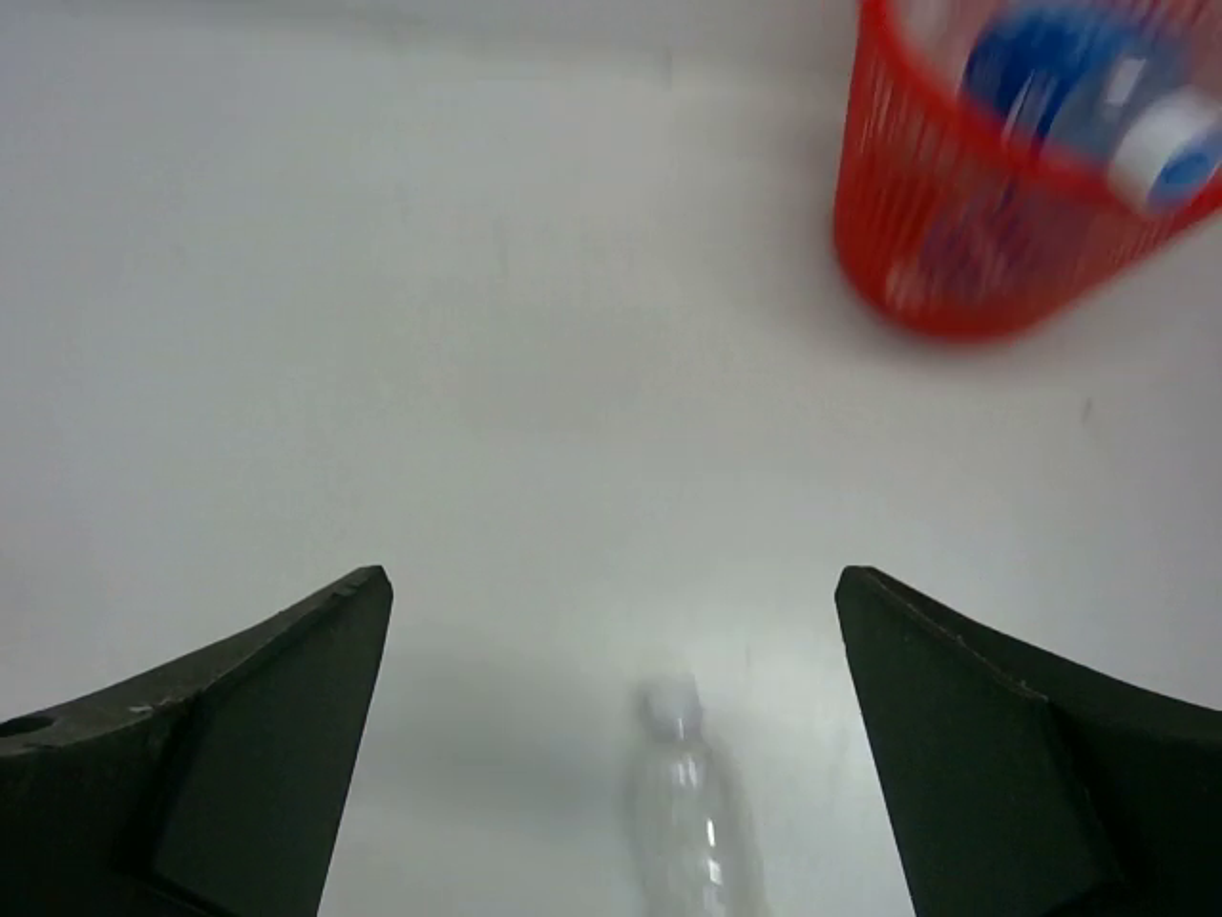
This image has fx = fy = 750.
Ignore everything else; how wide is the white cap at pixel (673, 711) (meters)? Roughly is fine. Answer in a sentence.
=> The white cap at pixel (673, 711) measures 0.04 m across.
